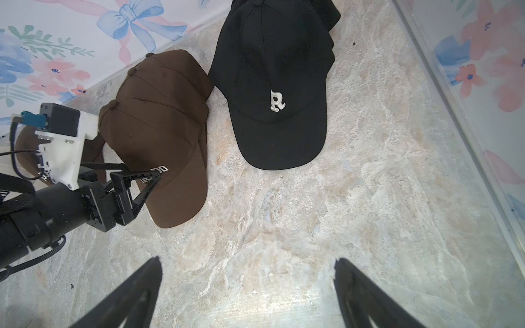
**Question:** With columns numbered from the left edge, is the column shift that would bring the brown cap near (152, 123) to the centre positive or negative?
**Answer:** Positive.

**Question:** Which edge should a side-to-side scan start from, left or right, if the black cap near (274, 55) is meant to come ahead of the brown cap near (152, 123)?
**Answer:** Right.

